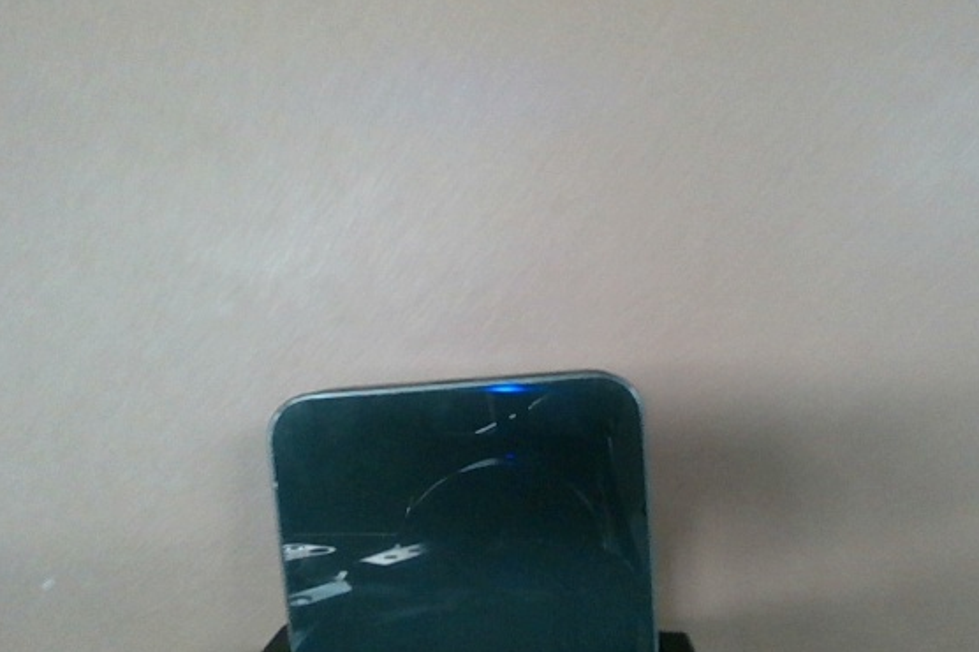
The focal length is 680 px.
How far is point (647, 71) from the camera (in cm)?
15.3
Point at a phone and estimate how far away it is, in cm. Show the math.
Pixel: (463, 520)
Endpoints: (288, 598), (650, 571)
Apparent size = sqrt((650 - 288)**2 + (598 - 571)**2) = 363 px
Physical size ~ 7.2 cm
Distance from the camera = focal length * physical size / apparent size = 680 * 7.2 / 363 = 13.5 cm
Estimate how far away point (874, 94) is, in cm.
15.4
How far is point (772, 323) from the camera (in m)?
0.156
